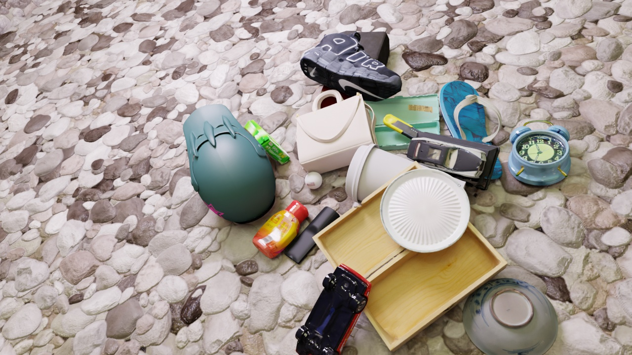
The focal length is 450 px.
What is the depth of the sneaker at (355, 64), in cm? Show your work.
Edges: (308, 50), (401, 90)
Physical size parallel to the image plane ≈ 24.5 cm
Size in pixels = √((401 - 308)² + (90 - 50)²) = 101 px
Distance = focal length · physical size / size in pixels = 450 · 24.5 / 101 = 109.2 cm
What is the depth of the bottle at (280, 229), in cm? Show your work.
Edges: (303, 204), (260, 251)
Physical size parallel to the image plane ≈ 13.8 cm
Size in pixels = √((303 - 260)² + (251 - 204)²) = 64 px
Distance = focal length · physical size / size in pixels = 450 · 13.8 / 64 = 97.0 cm
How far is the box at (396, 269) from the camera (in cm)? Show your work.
Edges: (364, 315), (477, 230)
Physical size parallel to the image plane ≈ 25.8 cm
Size in pixels = √((477 - 364)² + (315 - 230)²) = 141 px
Distance = focal length · physical size / size in pixels = 450 · 25.8 / 141 = 82.3 cm
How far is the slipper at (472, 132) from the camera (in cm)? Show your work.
Edges: (463, 81), (492, 179)
Physical size parallel to the image plane ≈ 22.7 cm
Size in pixels = √((492 - 463)² + (179 - 81)²) = 102 px
Distance = focal length · physical size / size in pixels = 450 · 22.7 / 102 = 100.1 cm
